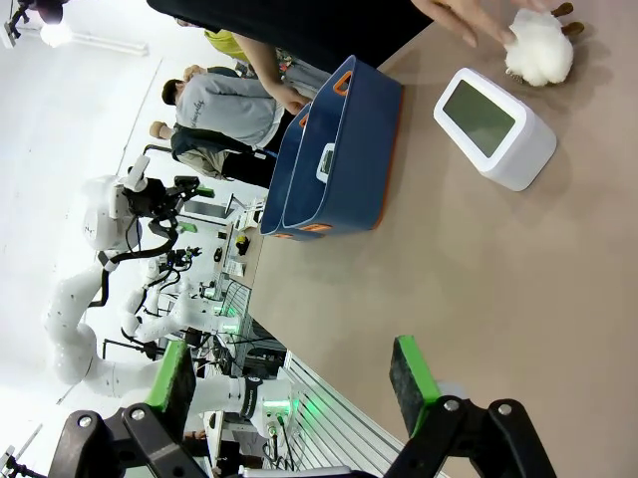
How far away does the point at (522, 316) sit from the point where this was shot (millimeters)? approximately 256 mm
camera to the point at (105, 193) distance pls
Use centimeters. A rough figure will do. approximately 70 cm
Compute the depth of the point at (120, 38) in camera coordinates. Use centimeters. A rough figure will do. approximately 368 cm
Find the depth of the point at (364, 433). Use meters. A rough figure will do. approximately 0.67 m
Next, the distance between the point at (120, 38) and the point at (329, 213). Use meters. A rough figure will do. approximately 4.95 m
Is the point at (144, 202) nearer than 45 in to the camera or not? yes
